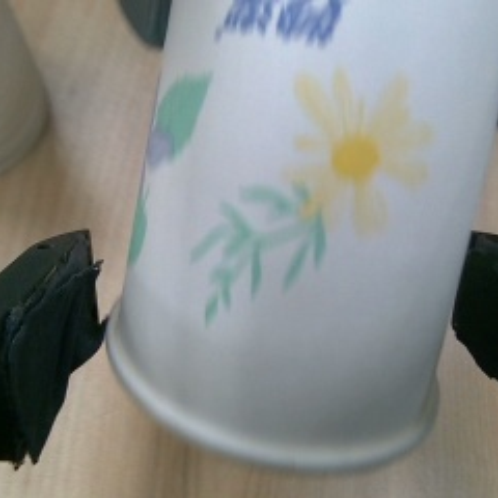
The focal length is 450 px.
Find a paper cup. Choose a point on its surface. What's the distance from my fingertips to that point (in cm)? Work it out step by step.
Where the fingertips would meet: pixel (270, 257), depth ≈ 11.2 cm
Paper cup: pixel (328, 98), depth ≈ 5.3 cm
Ahead = object depth - fingertip depth = 5.3 - 11.2 = -5.9 cm
Right of the fingertips ≈ 0.2 cm
Down from the fingertips ≈ -2.0 cm
Distance = sqrt(ahead^2 + right^2 + down^2) = sqrt((-5.9)^2 + 0.2^2 + (-2.0)^2) = 6.2 cm
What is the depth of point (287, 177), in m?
0.056
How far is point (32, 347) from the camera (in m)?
0.069
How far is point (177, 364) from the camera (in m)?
0.074
